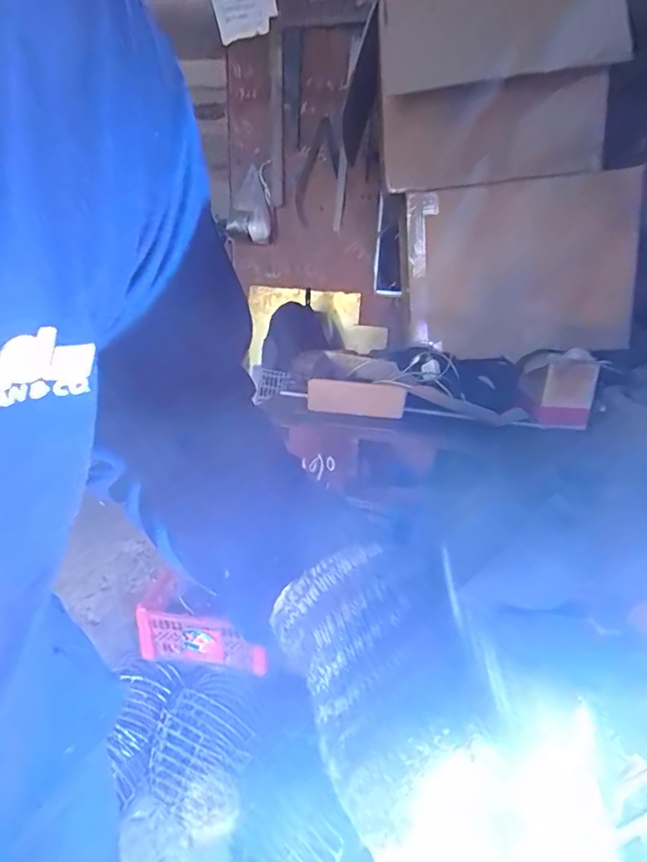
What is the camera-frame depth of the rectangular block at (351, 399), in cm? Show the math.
Edge pixels: (307, 396), (405, 403)
Actual size across the view ≈ 21.0 cm
Apparent size = sqrt((405 - 307)^2 + (403 - 396)^2) = 98 px
Focal length ≈ 490 px
Distance = focal length * actual size / apparent size = 490 * 21.0 / 98 = 105.0 cm
